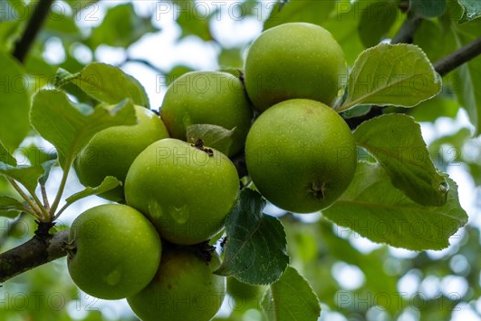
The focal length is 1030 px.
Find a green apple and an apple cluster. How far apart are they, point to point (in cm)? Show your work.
Green apple: pixel (301, 155), depth ≈ 50.5 cm
Apple cluster: pixel (206, 175), depth ≈ 50.5 cm
Offset in the image plane ≈ 4.7 cm
Depth offset = 50.5 - 50.5 = 0.0 cm
Total distance = sqrt(offset in the image plane^2 + depth offset^2) = sqrt(4.7^2 + 0.0^2) = 4.7 cm
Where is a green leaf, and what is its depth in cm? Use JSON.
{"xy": [395, 213], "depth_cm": 58.7}
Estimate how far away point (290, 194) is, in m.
0.518
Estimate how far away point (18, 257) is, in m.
0.507
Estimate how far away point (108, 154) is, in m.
0.535
